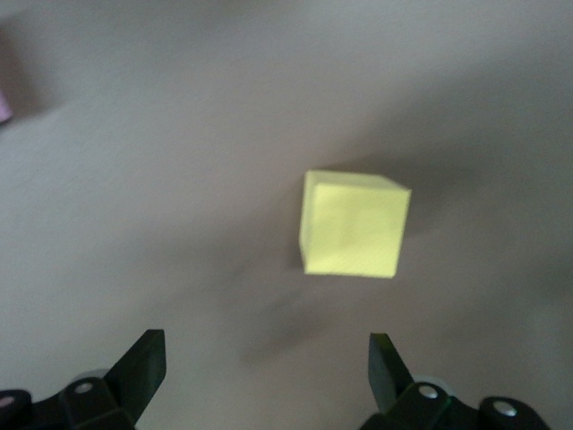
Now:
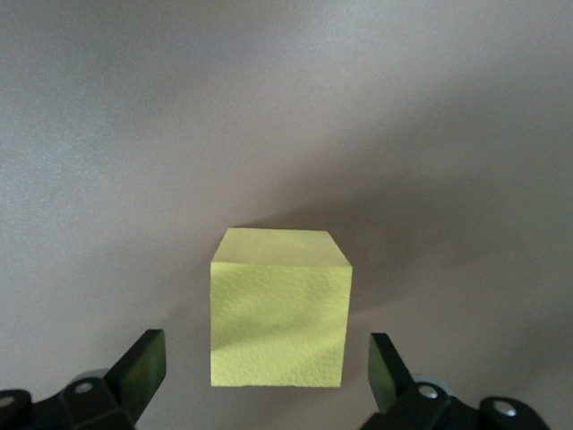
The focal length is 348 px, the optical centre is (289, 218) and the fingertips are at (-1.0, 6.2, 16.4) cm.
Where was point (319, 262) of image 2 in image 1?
[385, 187]
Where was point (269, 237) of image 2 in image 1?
[343, 175]
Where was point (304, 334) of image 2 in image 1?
[370, 243]
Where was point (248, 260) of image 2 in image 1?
[337, 183]
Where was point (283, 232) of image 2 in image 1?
[351, 173]
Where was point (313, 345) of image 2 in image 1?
[375, 251]
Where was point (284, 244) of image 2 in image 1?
[356, 177]
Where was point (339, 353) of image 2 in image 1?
[394, 257]
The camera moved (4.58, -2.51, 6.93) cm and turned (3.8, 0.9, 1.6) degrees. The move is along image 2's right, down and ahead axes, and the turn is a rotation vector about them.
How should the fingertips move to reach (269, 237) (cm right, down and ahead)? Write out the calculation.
Match in image 1: (343, 175)
Lens distortion: small
Corrected for the turn = (343, 175) rotated by (-3.8, -0.9, -1.6) degrees = (336, 197)
Disparity in x = 336 - 269 = 67 px
Pixels from centre = 336 - 289 = 47 px
Depth = (focal length * move right - pixels from centre * move ahead) / disparity = (348 * 4.58 - 47 * 6.93) / 67 = (1593.84 - 325.71) / 67 = 1268.13 / 67 = 18.9 cm
Right of the camera = (x - centre x) * depth / focal length = (269 - 289) * 18.9 / 348 = -1.1 cm
Down from the camera = (y - centre y) * depth / focal length = (237 - 218) * 18.9 / 348 = 1.0 cm
From the fingertips = (right, down, depth) - fingertips = (-1.1, 1.0, 18.9) - (-1.0, 6.2, 16.4) = (-0.1, -5.2, 2.5) cm
Between the fingers? no
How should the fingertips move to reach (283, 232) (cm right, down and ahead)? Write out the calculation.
Match in image 1: (351, 173)
Lens distortion: small
Corrected for the turn = (351, 173) rotated by (-3.8, -0.9, -1.6) degrees = (344, 195)
Disparity in x = 344 - 283 = 61 px
Pixels from centre = 344 - 289 = 55 px
Depth = (focal length * move right - pixels from centre * move ahead) / disparity = (348 * 4.58 - 55 * 6.93) / 61 = (1593.84 - 381.15) / 61 = 1212.69 / 61 = 19.9 cm
Right of the camera = (x - centre x) * depth / focal length = (283 - 289) * 19.9 / 348 = -0.3 cm
Down from the camera = (y - centre y) * depth / focal length = (232 - 218) * 19.9 / 348 = 0.8 cm
From the fingertips = (right, down, depth) - fingertips = (-0.3, 0.8, 19.9) - (-1.0, 6.2, 16.4) = (0.7, -5.4, 3.5) cm
Between the fingers? no
